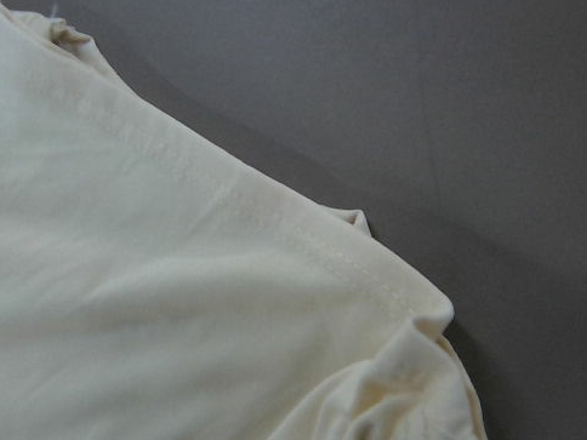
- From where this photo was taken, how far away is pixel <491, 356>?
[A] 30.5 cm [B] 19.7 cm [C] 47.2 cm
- B
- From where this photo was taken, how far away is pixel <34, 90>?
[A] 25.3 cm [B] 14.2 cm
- A
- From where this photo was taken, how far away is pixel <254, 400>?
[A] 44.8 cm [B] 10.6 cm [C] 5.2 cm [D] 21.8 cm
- D
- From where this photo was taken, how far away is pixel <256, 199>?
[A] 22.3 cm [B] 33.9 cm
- A
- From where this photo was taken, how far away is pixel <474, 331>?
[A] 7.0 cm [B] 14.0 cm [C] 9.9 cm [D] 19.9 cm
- D
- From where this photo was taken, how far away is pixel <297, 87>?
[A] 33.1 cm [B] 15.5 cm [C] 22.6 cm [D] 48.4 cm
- C
